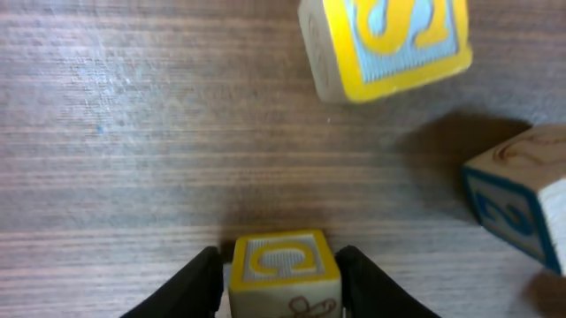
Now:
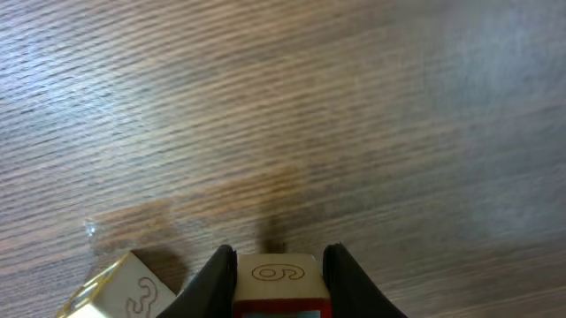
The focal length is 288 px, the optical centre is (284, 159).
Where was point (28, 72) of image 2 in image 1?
out of view
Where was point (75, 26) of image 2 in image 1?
out of view
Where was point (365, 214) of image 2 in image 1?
out of view
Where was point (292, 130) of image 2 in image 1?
out of view
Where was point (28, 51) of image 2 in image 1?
out of view
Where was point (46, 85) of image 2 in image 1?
out of view
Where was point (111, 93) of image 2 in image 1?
out of view
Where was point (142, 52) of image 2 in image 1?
out of view
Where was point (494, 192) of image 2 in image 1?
out of view
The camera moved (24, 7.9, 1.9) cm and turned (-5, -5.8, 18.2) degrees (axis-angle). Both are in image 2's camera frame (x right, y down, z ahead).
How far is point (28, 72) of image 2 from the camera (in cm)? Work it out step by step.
In image 1: out of view, so can't triangulate
Depth ≈ 10.0 cm
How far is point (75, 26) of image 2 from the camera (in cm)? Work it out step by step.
In image 1: out of view, so can't triangulate
Depth ≈ 9.6 cm
